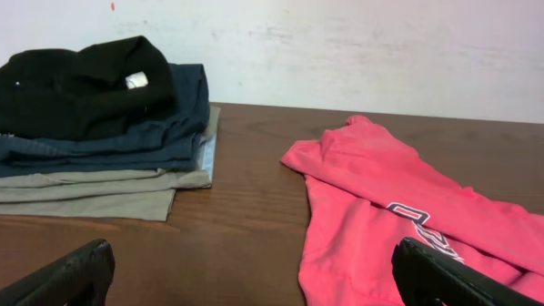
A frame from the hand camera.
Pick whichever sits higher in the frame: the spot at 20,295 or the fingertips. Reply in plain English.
In the frame, the fingertips appear higher than the spot at 20,295.
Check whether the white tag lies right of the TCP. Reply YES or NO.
NO
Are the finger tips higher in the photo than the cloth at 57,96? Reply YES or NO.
NO.
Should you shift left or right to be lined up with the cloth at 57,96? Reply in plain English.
I'd say left.
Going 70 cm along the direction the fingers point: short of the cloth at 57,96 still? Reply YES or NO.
NO
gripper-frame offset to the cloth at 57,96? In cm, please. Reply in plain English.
It's 24.5 cm to the left, 2.8 cm down and 28.4 cm forward in the gripper's frame.
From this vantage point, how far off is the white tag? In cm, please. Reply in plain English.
Depth: 41.9 cm.
